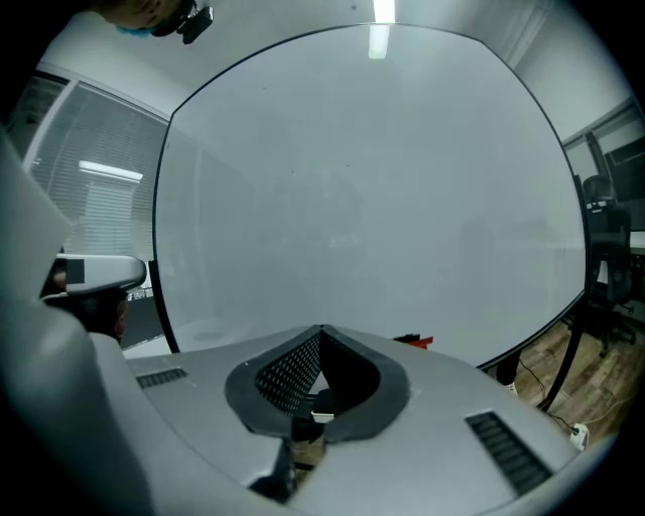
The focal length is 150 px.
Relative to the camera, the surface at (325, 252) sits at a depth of 191 mm.
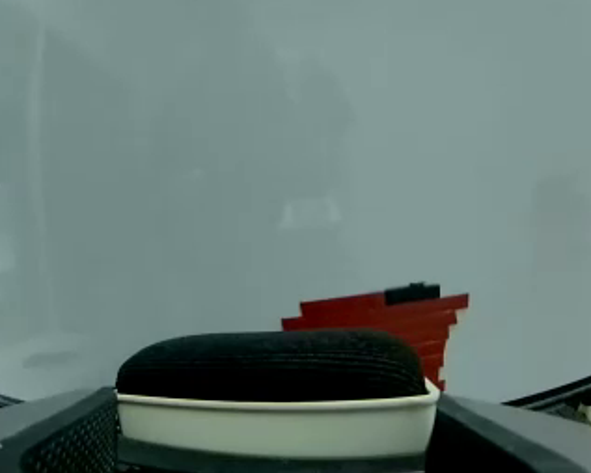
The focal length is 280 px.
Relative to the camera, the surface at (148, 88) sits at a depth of 191 mm.
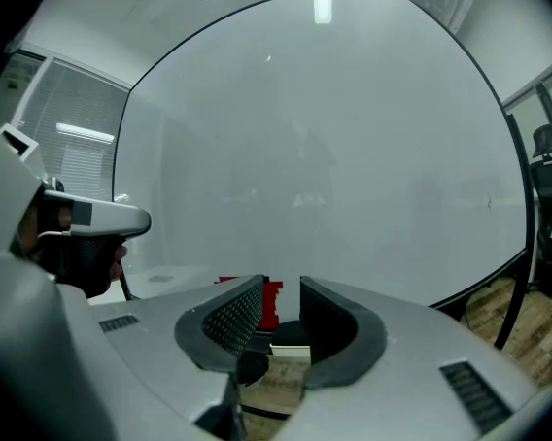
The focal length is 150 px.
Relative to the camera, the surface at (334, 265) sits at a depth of 178 mm.
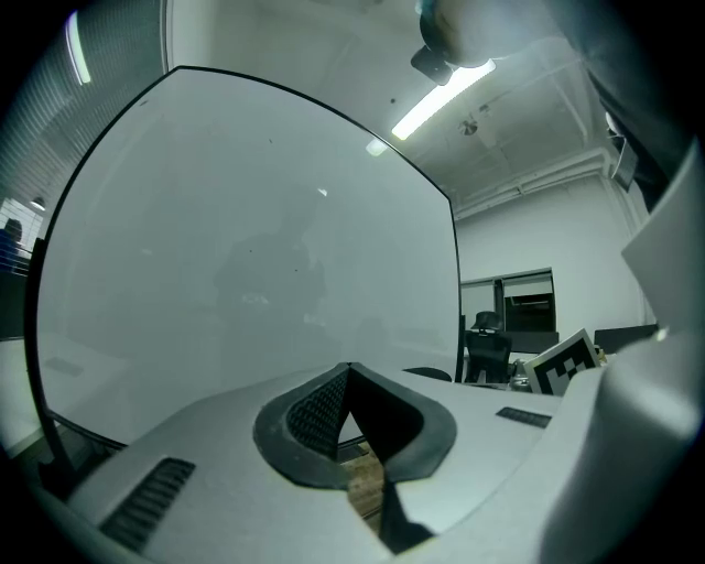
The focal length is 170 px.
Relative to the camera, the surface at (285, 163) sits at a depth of 268 mm.
